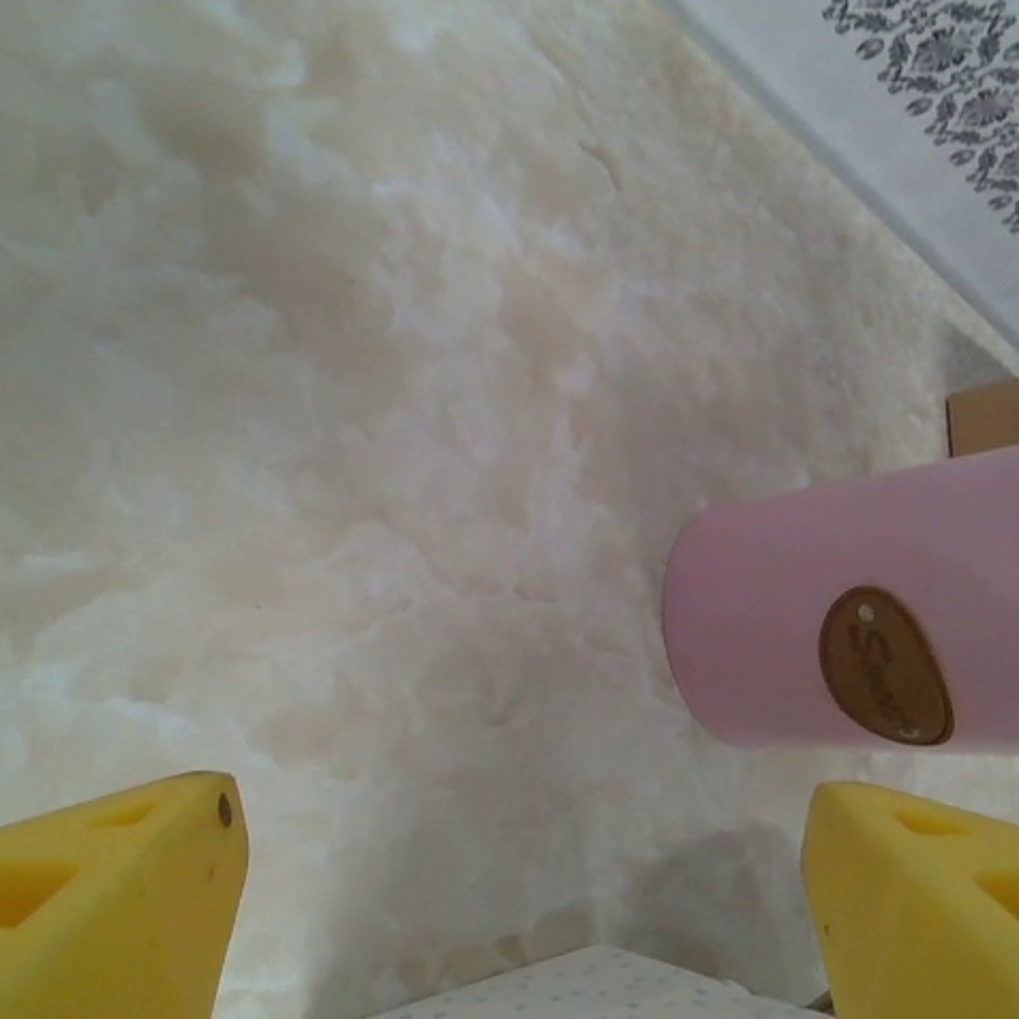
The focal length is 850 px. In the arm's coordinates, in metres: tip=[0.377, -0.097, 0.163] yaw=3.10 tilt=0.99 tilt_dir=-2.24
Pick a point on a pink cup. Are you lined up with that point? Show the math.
Pink cup: pixel (934, 606)
Going straight down, the gripper lands at: (113, 784)
Gap right in the image ≈ 0.197 m
Gap up in the image ≈ 0.052 m
Image right, in the arm's axes = (cos(yaw), sin(yaw)) = (cos(3.10), sin(3.10)) = (-0.999, 0.042)
Image up, in the arm's axes = (-sin(yaw), cos(yaw)) = (-0.042, -0.999)
Move = gap right · image right + gap up · image up = 0.197 · (-0.999, 0.042) + 0.052 · (-0.042, -0.999) = (-0.199, -0.044) m
New position = tip + move = (0.377, -0.097) + (-0.199, -0.044) = (0.178, -0.141) m
Length of the move = √((-0.199)² + (-0.044)²) = 0.204 m
Lined up (within 0.02 m)? 0.204 ≥ 0.02, so no
